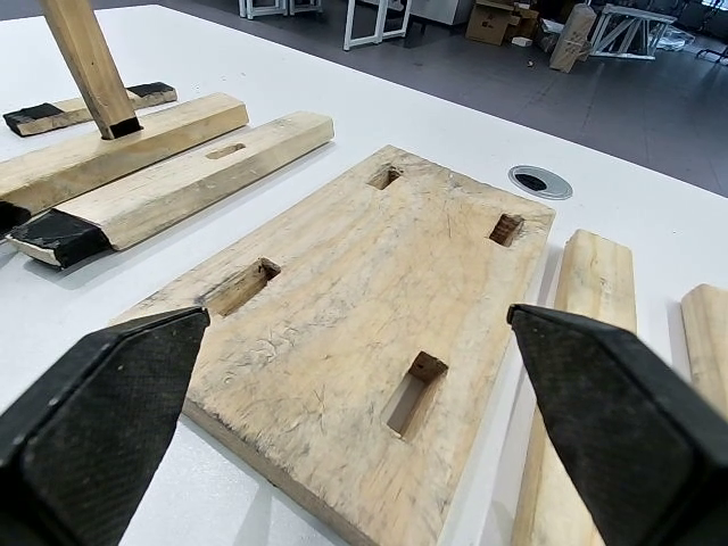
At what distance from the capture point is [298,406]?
12.0 cm

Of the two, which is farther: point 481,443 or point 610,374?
point 481,443

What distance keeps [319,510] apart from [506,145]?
1.261ft

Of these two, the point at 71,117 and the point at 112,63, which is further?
the point at 71,117

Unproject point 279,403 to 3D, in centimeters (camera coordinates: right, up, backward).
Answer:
(-2.8, -3.8, -12.0)

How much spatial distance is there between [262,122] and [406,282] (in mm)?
255

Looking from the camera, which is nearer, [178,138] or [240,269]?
[240,269]

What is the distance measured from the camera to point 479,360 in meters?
0.144

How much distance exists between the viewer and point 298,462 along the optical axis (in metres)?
0.107

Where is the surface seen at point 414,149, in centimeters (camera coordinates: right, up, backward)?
(5.2, 14.0, -33.5)

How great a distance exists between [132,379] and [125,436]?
0.033 ft

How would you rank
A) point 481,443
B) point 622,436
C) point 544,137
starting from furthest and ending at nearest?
point 544,137 > point 481,443 > point 622,436

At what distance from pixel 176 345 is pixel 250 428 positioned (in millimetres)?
45

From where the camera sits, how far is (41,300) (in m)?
0.165

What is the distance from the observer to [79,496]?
5.2 cm

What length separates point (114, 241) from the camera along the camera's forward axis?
0.604 feet

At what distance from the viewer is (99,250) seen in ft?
0.605

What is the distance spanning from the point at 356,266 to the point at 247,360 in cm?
7.1

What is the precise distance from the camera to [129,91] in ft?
1.025

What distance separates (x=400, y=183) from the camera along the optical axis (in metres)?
0.237

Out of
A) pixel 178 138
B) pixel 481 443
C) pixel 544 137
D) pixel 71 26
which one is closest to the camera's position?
pixel 481 443

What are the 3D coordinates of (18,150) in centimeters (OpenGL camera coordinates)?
(-24.8, 10.4, -24.6)

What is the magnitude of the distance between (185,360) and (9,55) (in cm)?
53.0
